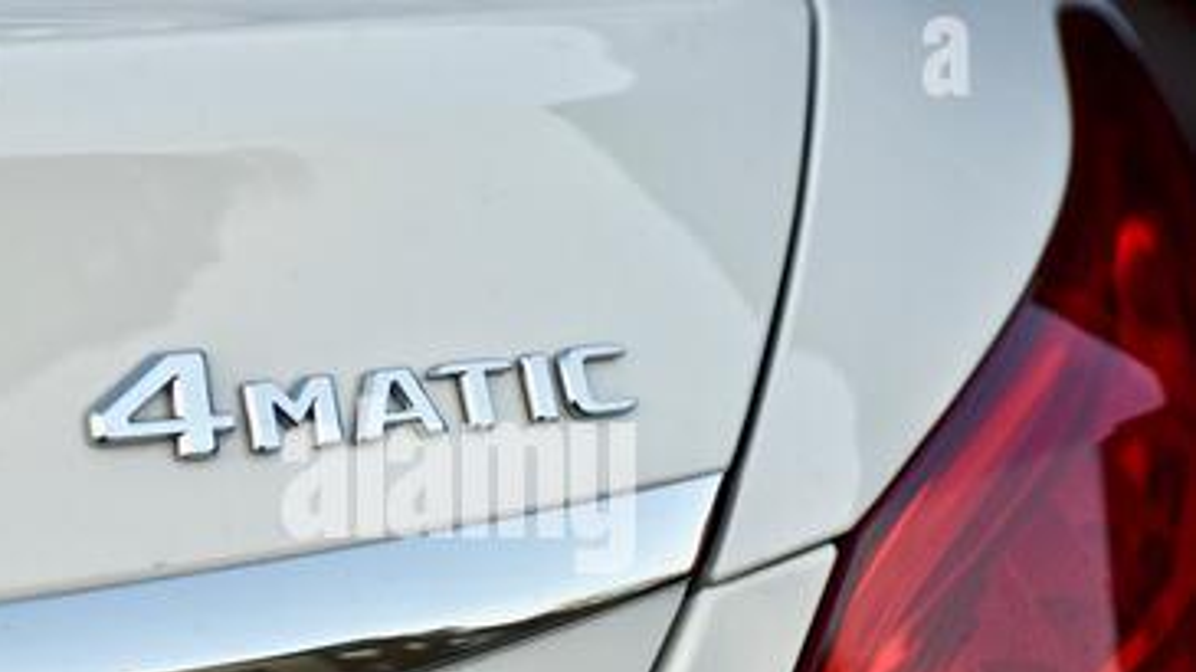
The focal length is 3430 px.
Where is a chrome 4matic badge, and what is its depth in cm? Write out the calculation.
Position in the image: (316, 398)
Edge pixels: (86, 417), (630, 398)
Size in pixels = √((630 − 86)² + (417 − 398)²) = 544 px
Actual size ≈ 16.5 cm
Depth = focal length × actual size ÷ size in pixels = 3430 × 16.5 ÷ 544 = 104.0 cm
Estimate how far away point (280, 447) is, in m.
1.037
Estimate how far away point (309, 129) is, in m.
1.061
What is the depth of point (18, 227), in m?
1.047
